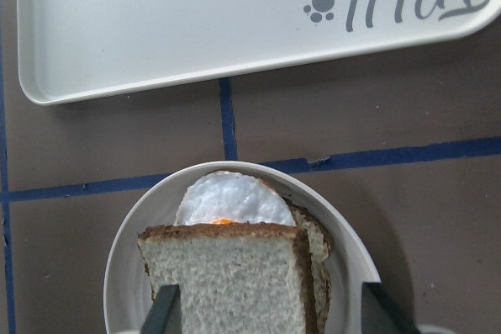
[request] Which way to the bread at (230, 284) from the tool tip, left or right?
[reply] Left
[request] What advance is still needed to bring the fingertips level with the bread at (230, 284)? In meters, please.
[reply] Roughly 0.068 m
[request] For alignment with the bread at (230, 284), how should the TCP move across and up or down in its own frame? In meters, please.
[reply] 0.018 m left, then 0.022 m down
